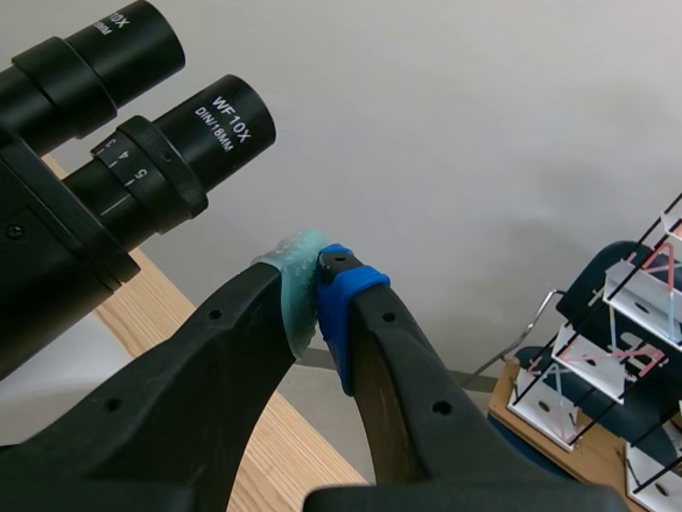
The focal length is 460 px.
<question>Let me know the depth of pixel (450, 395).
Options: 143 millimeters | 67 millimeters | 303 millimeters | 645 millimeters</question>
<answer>67 millimeters</answer>
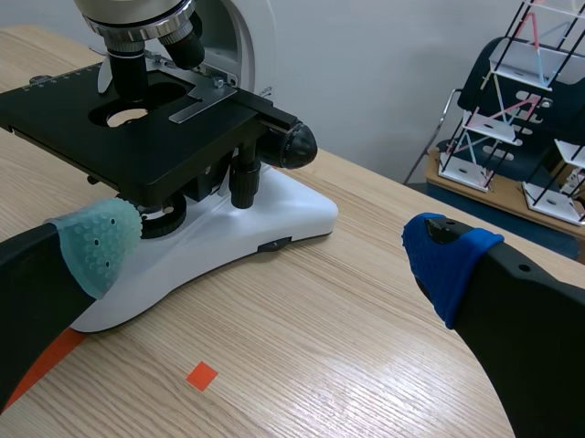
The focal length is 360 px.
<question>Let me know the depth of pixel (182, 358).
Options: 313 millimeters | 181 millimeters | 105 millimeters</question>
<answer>313 millimeters</answer>
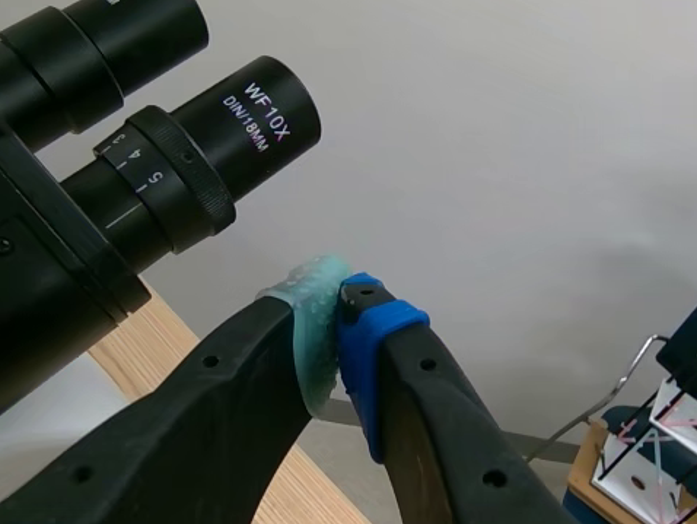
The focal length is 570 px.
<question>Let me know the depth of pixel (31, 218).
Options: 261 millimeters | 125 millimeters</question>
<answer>125 millimeters</answer>
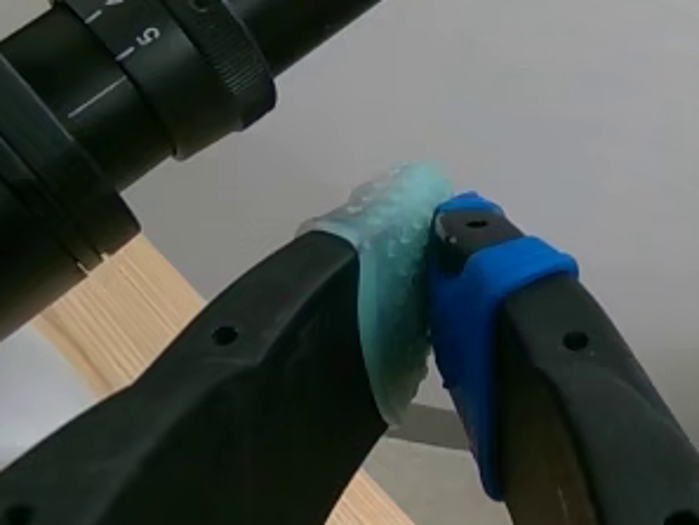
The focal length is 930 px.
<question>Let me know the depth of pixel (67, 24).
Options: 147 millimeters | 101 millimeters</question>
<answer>147 millimeters</answer>
